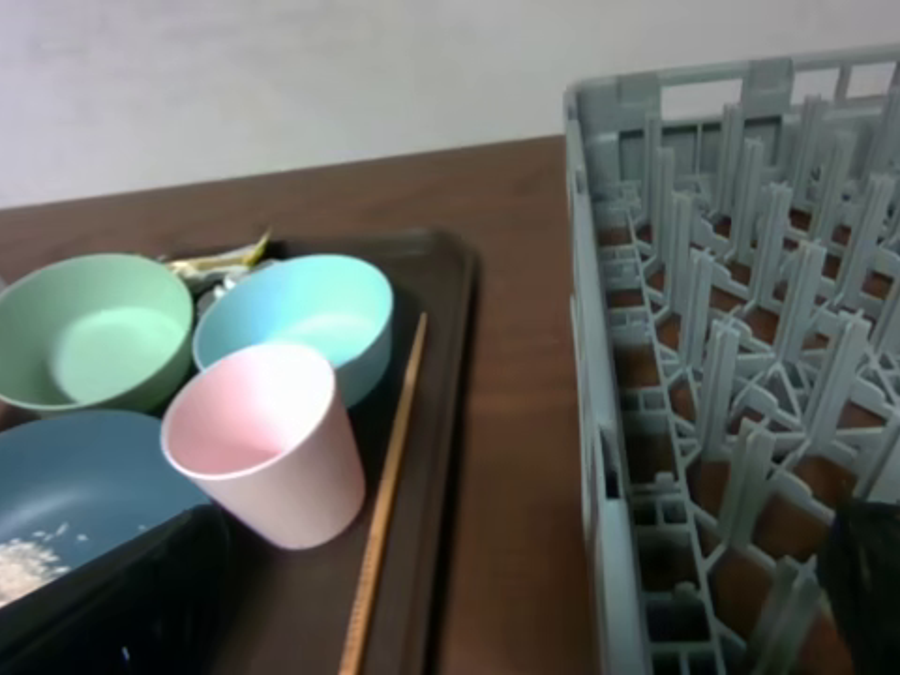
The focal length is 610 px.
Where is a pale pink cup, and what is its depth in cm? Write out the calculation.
Position in the image: (255, 422)
Opposite edges: (201, 374), (361, 502)
Size in the image = √((361 − 201)² + (502 − 374)²) = 205 px
True size ≈ 9.8 cm
Distance from the camera = focal length × true size / size in the image = 610 × 9.8 / 205 = 29.2 cm
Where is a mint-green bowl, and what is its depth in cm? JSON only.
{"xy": [81, 334], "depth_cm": 41.2}
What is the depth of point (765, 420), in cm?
31.4
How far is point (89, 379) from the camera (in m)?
0.399
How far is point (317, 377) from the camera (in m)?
0.289
